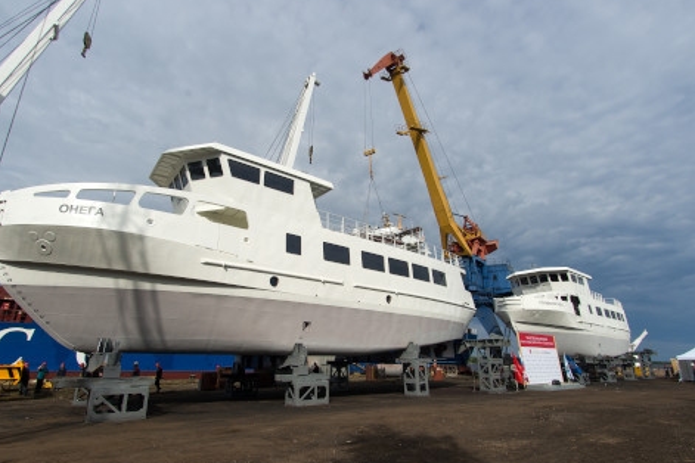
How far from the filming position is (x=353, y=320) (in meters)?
15.5

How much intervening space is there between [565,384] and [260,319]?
17.0 metres

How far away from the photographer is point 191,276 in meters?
11.3

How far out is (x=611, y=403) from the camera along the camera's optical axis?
13736mm

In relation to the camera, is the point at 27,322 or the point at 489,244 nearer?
the point at 27,322

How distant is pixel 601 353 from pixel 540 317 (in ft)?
31.0

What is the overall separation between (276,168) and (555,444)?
35.7ft

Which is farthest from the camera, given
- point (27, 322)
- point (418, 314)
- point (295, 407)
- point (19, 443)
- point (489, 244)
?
point (489, 244)

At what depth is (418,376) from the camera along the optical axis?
17.4 m

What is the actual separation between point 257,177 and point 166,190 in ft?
10.4

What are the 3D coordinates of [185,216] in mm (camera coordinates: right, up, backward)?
(-4731, 431, -11619)

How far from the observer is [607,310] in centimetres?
3603

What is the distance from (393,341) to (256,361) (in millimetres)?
5867

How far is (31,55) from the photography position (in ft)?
80.8

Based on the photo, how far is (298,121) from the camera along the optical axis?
18506mm

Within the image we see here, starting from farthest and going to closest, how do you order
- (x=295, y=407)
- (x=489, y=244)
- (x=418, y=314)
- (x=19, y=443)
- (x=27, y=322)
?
(x=489, y=244), (x=27, y=322), (x=418, y=314), (x=295, y=407), (x=19, y=443)

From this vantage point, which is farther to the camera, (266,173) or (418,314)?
(418,314)

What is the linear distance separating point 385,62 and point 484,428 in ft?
82.8

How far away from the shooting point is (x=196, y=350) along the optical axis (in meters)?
12.4

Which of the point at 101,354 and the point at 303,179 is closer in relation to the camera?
the point at 101,354

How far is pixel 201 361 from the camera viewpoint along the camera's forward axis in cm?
2866

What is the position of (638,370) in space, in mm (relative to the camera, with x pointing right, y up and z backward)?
(28519, -13882, -41944)

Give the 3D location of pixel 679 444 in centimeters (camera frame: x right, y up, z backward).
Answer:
(587, -381, -754)
